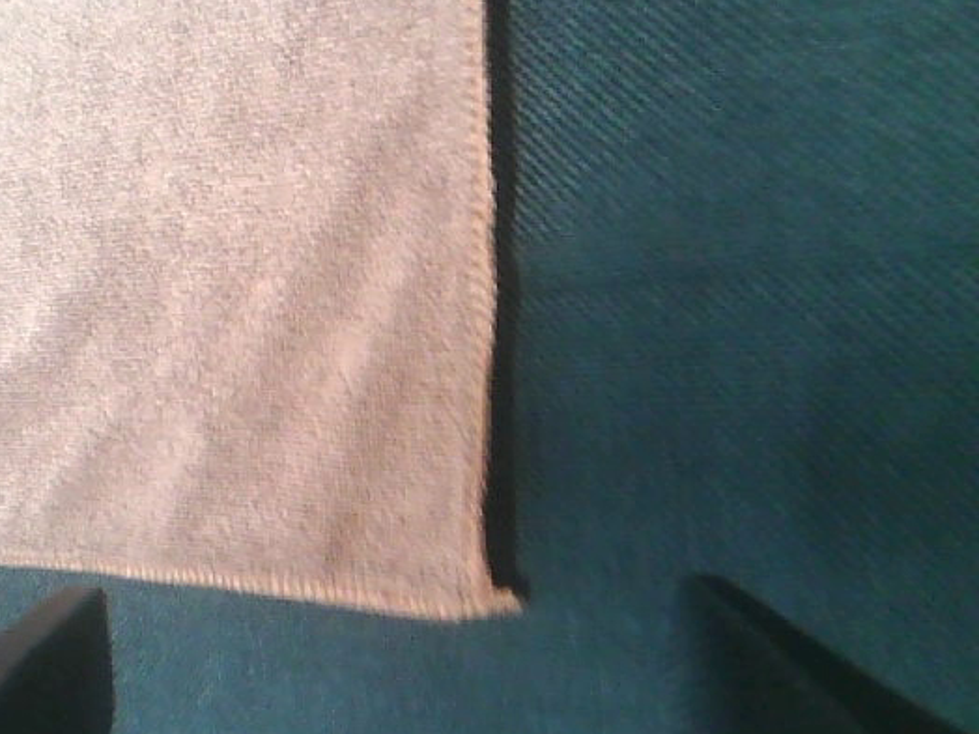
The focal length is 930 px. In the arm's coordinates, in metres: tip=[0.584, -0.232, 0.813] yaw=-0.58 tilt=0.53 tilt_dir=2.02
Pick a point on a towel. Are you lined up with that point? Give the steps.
Towel: pixel (157, 275)
Spot straight below the gripper: (525, 542)
Error right in the image ≈ -0.088 m
Error up in the image ≈ 0.051 m
Image right, in the arm's axes = (cos(yaw), sin(yaw)) = (cos(-0.58), sin(-0.58)) = (0.836, -0.548)
Image up, in the arm's axes = (-sin(yaw), cos(yaw)) = (0.548, 0.836)
Move = error right * image right + error up * image up = -0.088 * (0.836, -0.548) + 0.051 * (0.548, 0.836) = (-0.046, 0.091) m
Goal = tip + move = (0.584, -0.232) + (-0.046, 0.091) = (0.538, -0.141) m
Distance to move = sqrt((-0.046)^2 + 0.091^2) = 0.102 m
Lined up (within 0.02 m)? 0.102 >= 0.02, so no
